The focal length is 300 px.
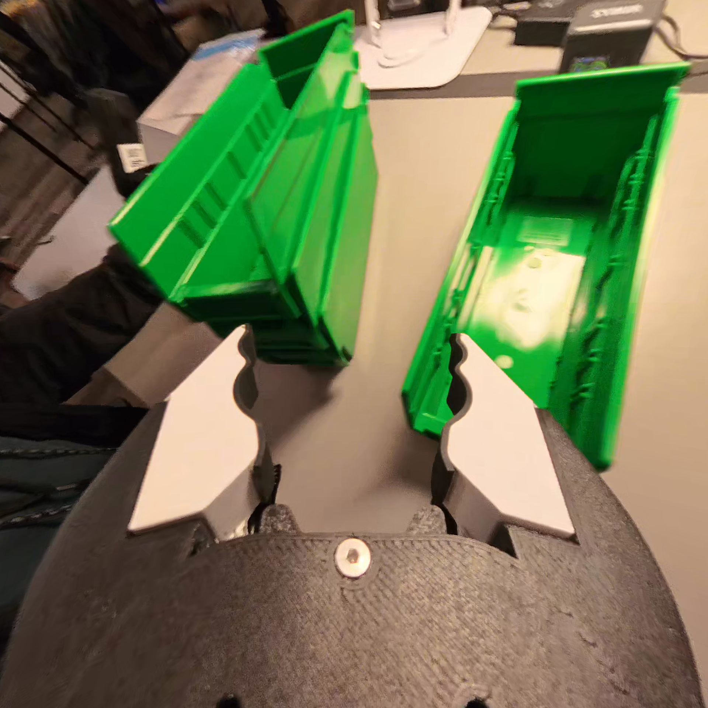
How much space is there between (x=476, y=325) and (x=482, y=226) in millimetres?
91

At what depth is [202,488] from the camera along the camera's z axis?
0.06m

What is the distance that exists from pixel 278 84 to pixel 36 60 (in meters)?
4.59

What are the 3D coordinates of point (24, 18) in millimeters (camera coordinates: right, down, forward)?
(-1727, -1757, 1558)

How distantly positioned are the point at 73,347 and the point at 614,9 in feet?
2.45

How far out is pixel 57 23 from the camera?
1.47 metres

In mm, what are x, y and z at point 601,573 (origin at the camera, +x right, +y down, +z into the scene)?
(44, 39, 53)

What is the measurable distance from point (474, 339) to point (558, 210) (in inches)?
6.38

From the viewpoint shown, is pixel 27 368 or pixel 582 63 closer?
pixel 582 63

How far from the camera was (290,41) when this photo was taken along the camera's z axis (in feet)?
0.96

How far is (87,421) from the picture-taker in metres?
0.45

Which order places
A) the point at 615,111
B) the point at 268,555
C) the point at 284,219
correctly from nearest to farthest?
1. the point at 268,555
2. the point at 284,219
3. the point at 615,111

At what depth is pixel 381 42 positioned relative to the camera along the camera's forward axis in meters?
0.51

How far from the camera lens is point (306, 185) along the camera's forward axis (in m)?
0.20

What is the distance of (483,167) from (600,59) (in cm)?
14.0

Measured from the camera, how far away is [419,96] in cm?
43.7

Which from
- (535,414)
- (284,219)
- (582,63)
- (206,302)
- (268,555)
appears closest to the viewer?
(268,555)

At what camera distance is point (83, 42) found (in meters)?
1.52

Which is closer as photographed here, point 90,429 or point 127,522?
point 127,522

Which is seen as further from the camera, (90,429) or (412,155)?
(90,429)

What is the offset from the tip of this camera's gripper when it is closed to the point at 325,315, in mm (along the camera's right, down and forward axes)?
(-20, -15, 74)

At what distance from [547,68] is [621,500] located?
49.4cm

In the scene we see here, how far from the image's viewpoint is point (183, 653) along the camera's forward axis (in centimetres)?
4.0

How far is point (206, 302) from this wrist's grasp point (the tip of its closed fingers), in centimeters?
11.6

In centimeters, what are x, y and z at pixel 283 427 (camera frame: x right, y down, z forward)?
(-7.6, 7.9, 31.6)

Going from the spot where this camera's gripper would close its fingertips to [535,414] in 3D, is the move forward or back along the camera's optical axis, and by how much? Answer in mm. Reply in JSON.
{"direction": "back", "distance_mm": 66}

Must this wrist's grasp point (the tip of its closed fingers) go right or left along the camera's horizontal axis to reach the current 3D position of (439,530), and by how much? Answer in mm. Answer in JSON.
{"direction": "right", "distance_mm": 18}
